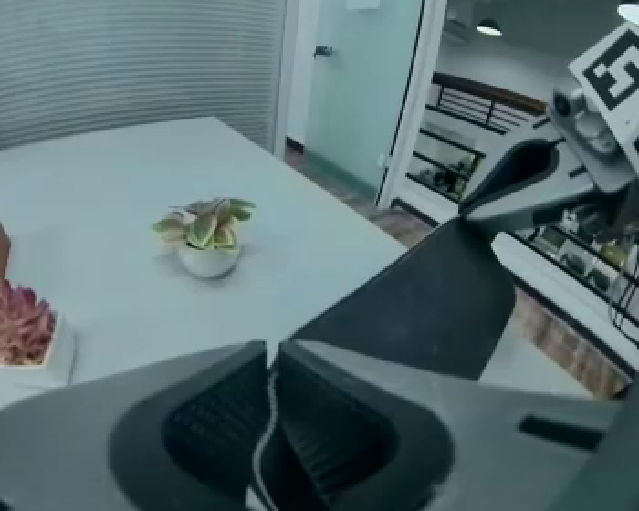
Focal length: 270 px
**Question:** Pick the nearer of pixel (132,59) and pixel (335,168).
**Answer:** Pixel (132,59).

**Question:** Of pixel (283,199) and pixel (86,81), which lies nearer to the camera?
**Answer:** Pixel (283,199).

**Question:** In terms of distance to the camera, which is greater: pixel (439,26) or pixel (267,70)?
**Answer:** Pixel (439,26).

